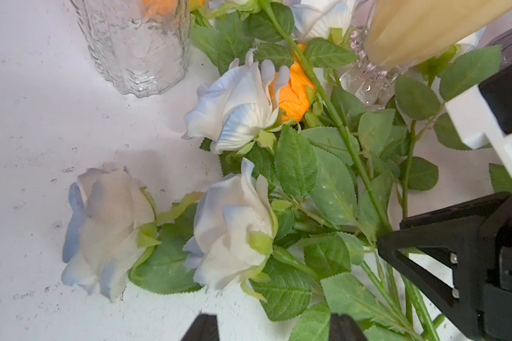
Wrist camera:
**Across the image, toward the white-blue rose at pixel [324, 8], which way does the white rose at pixel [111, 207] need to go? Left or right?**
right

**Is the white rose at pixel [111, 207] farther from the camera than the white-blue rose at pixel [324, 8]? Answer farther if so, closer if not.**
closer

**If the white rose at pixel [111, 207] were slid to the white-blue rose at pixel [324, 8], which way would it move in the image, down or up?**
up

